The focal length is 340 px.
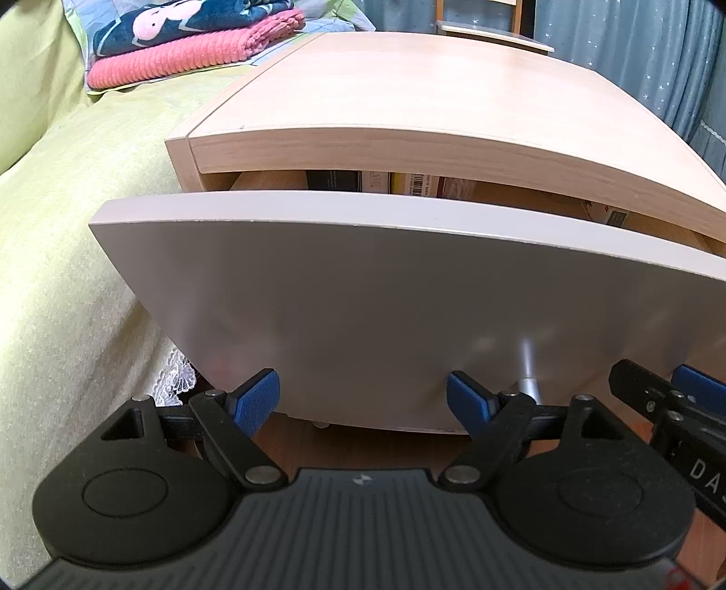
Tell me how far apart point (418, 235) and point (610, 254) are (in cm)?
5.8

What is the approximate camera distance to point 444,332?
0.120 m

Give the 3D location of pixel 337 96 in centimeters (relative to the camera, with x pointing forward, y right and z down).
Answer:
(15.2, -1.4, -11.0)

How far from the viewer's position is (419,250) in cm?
9.1

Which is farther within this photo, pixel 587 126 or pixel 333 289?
pixel 587 126

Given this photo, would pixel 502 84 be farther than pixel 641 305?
Yes

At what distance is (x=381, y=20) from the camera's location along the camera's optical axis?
1011 millimetres

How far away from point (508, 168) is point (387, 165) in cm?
5.4

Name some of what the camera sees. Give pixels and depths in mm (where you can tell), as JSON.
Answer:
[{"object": "light wooden nightstand", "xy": [409, 91], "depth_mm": 157}, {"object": "yellow-green cover", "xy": [67, 272]}, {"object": "silver handle", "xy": [531, 390]}]

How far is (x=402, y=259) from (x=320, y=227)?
0.025m

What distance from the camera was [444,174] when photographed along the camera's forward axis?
138 millimetres

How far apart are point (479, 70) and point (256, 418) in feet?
0.867

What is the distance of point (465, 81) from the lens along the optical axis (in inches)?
6.89

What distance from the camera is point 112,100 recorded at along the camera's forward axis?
17.41 inches

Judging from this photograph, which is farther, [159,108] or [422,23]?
[422,23]

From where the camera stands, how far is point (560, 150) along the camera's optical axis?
12.0 centimetres

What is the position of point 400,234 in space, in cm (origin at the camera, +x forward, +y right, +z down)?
(8.8, 0.9, -1.9)

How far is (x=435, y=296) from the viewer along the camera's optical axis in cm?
10.5
